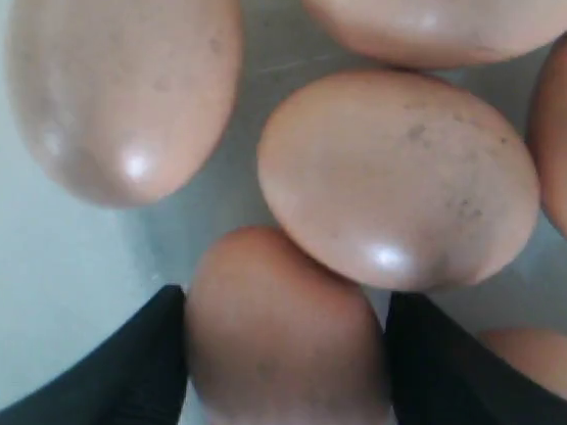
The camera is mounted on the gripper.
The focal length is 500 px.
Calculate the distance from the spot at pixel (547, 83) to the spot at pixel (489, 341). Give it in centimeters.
approximately 5.6 cm
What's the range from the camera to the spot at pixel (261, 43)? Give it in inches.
approximately 4.8 in
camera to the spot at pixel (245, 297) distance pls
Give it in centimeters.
approximately 9.9 cm
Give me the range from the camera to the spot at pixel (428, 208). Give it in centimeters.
approximately 8.9 cm
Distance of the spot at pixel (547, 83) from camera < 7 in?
yep
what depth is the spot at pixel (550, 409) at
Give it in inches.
approximately 2.9 in
